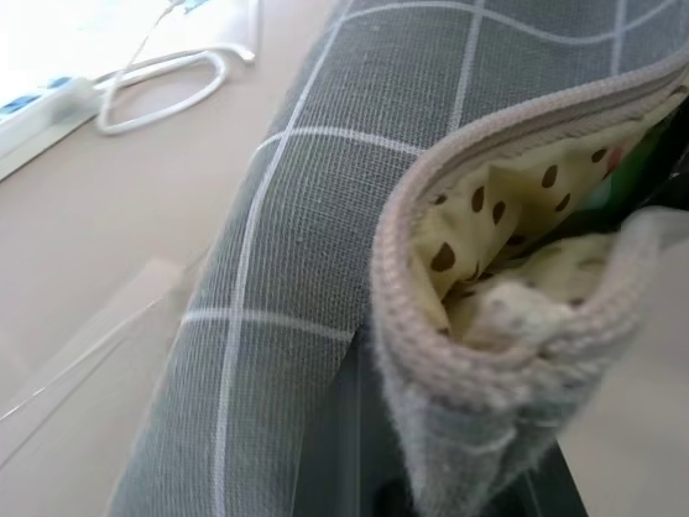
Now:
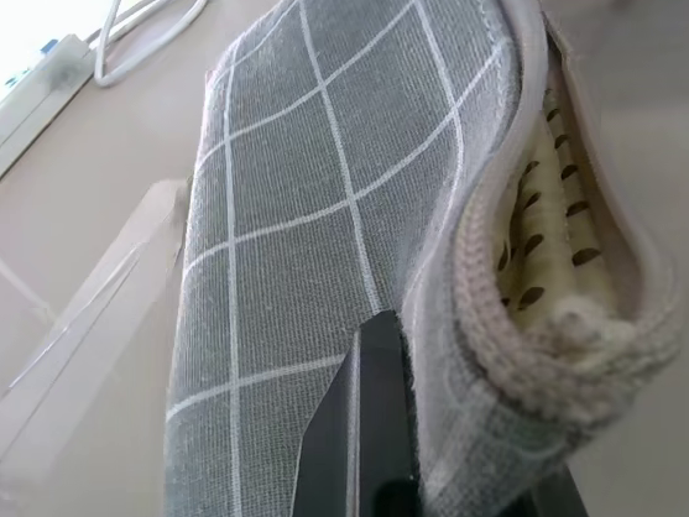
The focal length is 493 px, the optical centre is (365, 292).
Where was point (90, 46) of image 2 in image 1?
[96, 87]
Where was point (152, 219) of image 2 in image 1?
[144, 300]
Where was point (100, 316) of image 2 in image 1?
[80, 388]
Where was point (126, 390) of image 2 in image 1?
[103, 475]
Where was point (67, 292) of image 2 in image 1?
[45, 352]
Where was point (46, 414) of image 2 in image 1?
[10, 481]
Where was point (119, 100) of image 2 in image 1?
[119, 155]
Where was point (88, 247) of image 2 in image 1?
[72, 309]
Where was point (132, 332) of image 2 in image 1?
[114, 415]
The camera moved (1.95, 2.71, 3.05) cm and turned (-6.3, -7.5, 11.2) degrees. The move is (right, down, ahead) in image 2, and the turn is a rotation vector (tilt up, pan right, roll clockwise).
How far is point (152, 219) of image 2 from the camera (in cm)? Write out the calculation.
In image 1: (144, 300)
Lens distortion: small
With the camera's turn undone = (144, 300) rotated by (6.3, 7.5, -11.2) degrees = (218, 282)
Shift in x = 218 - 152 = 66 px
Pixels from centre = 218 - 365 = -147 px
Depth = (focal length × move right - pixels from centre × move ahead) / shift = (493 × 1.95 - (-147) × 3.05) / 66 = (961.35 - (-448.35)) / 66 = 1409.7 / 66 = 21.4 cm
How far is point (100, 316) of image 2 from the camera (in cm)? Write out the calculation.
In image 1: (80, 388)
Lens distortion: small
With the camera's turn undone = (80, 388) rotated by (6.3, 7.5, -11.2) degrees = (181, 372)
Shift in x = 181 - 100 = 81 px
Pixels from centre = 181 - 365 = -184 px
Depth = (focal length × move right - pixels from centre × move ahead) / shift = (493 × 1.95 - (-184) × 3.05) / 81 = (961.35 - (-561.2)) / 81 = 1522.55 / 81 = 18.8 cm
